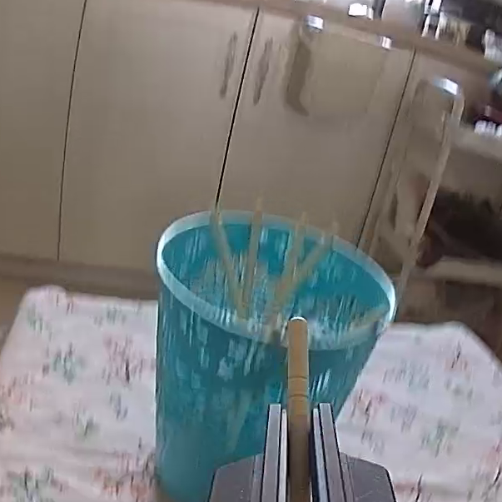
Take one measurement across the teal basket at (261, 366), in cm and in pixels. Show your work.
True span ≈ 11.1 cm
Edge pixels: (156, 358), (369, 358)
Span in pixels = 369 − 156 = 213 px
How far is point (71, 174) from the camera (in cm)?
109.0
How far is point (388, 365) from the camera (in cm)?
50.1
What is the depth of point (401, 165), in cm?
114.8
